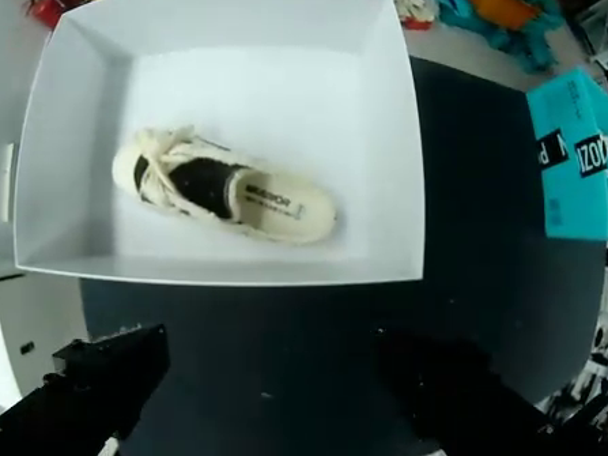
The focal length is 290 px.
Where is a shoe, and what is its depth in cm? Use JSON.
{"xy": [181, 173], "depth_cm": 27.5}
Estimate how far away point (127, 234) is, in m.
0.340
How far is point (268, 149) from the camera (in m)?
0.341
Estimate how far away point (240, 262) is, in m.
0.333
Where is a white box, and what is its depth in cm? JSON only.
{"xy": [283, 68], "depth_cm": 34.0}
